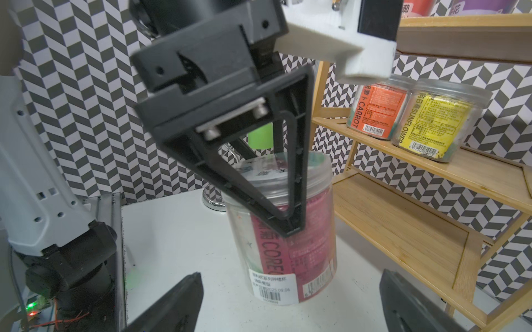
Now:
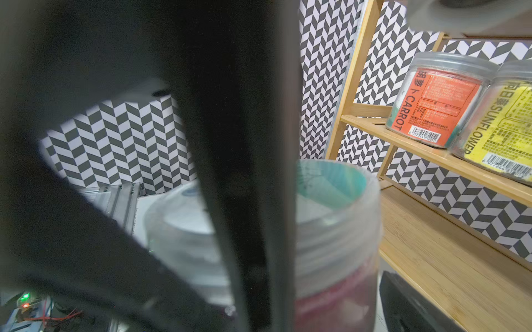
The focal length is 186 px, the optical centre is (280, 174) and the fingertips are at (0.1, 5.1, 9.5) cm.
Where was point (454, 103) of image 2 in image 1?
[390, 107]
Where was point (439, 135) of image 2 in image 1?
[383, 130]
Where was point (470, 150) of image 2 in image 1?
[401, 139]
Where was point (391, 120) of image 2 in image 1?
[350, 120]
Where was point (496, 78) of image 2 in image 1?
[414, 90]
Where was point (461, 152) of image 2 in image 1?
[397, 141]
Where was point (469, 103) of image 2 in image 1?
[400, 106]
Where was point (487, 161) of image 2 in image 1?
[411, 147]
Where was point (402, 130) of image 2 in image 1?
[358, 127]
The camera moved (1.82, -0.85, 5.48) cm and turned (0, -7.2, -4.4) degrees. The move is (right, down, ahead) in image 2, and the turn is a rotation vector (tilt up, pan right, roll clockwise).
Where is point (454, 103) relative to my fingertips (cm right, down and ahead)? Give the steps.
Match in image 1: (390, 107)
Lens distortion: small
With the camera's turn undone = (390, 107) rotated by (0, 7.2, 4.4) degrees = (430, 111)
Parallax in x = 430 − 454 = -24 px
Pixels from centre = 430 − 280 = 150 px
Depth = (focal length × move right − pixels from centre × move ahead) ÷ parallax = (186 × 1.82 − 150 × 5.48) ÷ (-24) = (338.52 − 822) ÷ (-24) = -483.48 ÷ (-24) = 20.1 cm
Right of the camera ≈ 18.7 cm
Down from the camera ≈ -7.3 cm
From the fingertips = (right, down, depth) − fingertips = (18.7, -7.3, 20.1) − (0.1, 5.1, 9.5) = (18.6, -12.4, 10.6) cm
Is that point where the fingertips would close? no
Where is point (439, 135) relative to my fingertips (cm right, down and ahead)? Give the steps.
Match in image 1: (383, 130)
Lens distortion: small
With the camera's turn undone = (383, 130) rotated by (0, 7.2, 4.4) degrees = (419, 136)
Parallax in x = 419 − 439 = -20 px
Pixels from centre = 419 − 280 = 139 px
Depth = (focal length × move right − pixels from centre × move ahead) ÷ parallax = (186 × 1.82 − 139 × 5.48) ÷ (-20) = (338.52 − 761.72) ÷ (-20) = -423.2 ÷ (-20) = 21.2 cm
Right of the camera ≈ 18.1 cm
Down from the camera ≈ -4.2 cm
From the fingertips = (right, down, depth) − fingertips = (18.1, -4.2, 21.2) − (0.1, 5.1, 9.5) = (18.0, -9.3, 11.7) cm
Is that point where the fingertips would close? no
